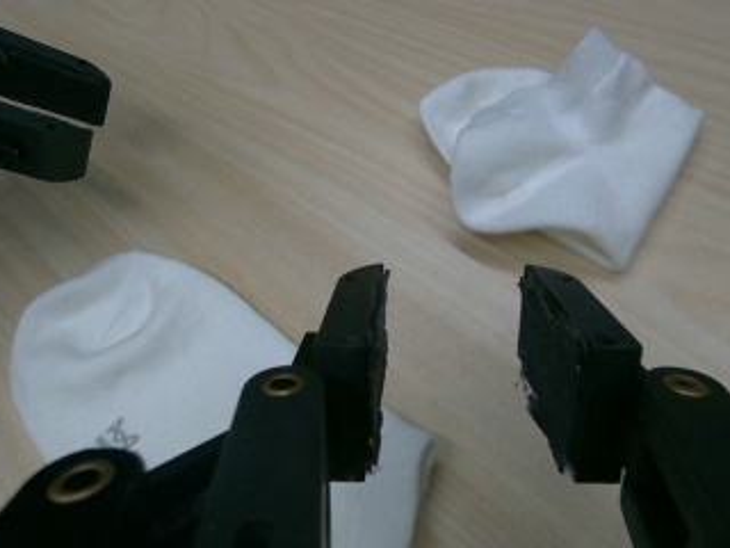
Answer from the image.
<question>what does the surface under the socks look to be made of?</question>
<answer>It looks like wood or a wood-grain laminate.</answer>
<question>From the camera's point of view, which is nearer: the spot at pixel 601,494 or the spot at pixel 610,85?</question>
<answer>The spot at pixel 601,494.</answer>
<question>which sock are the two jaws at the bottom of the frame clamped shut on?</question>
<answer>Neither, those jaws are open with nothing gripped between them.</answer>
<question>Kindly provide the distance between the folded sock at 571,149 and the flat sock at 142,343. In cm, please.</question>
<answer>17.4 centimeters.</answer>
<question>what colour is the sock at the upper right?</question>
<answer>white</answer>
